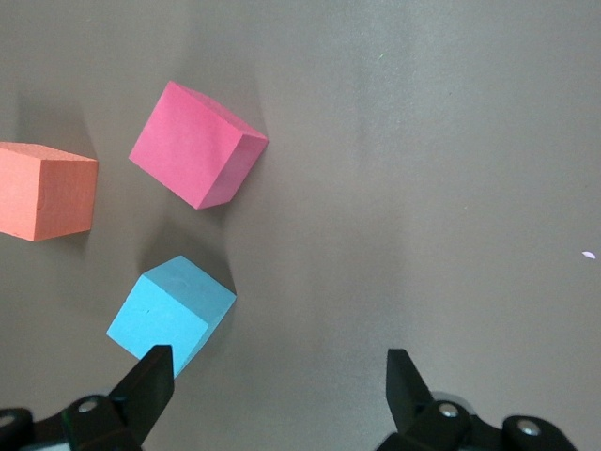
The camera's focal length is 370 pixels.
- How far forward until the jaws are level with the deep pink block at 198,143? Answer in a sentence.
- The deep pink block at 198,143 lies ahead of the gripper tips, along the gripper axis, by 7.9 cm.
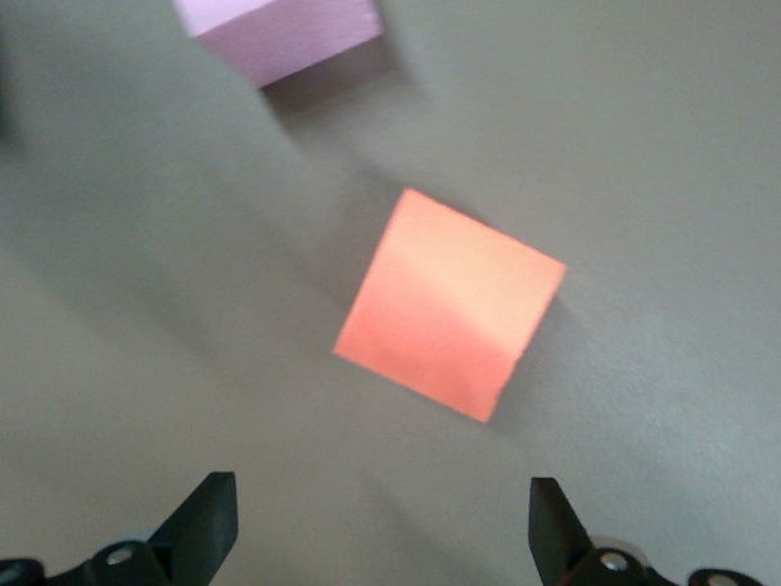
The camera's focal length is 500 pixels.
- How far forward until the jaws are level with the orange block at 450,305? Answer in a sentence.
- The orange block at 450,305 lies ahead of the gripper tips, along the gripper axis, by 1.1 cm.
